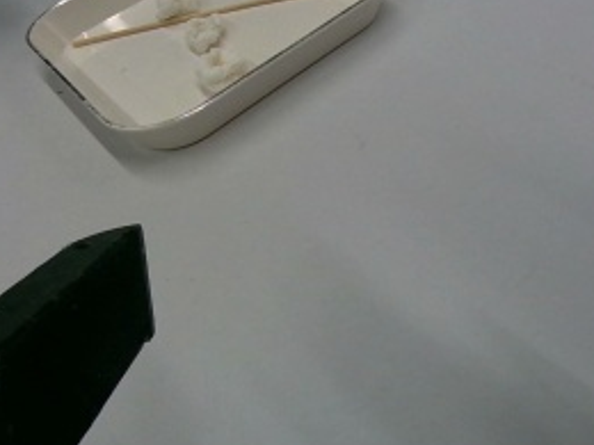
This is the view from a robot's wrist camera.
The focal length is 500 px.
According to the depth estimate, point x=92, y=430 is 6 inches from the camera.
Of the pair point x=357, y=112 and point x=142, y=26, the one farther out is point x=142, y=26.
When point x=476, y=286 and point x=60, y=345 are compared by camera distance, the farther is point x=476, y=286.
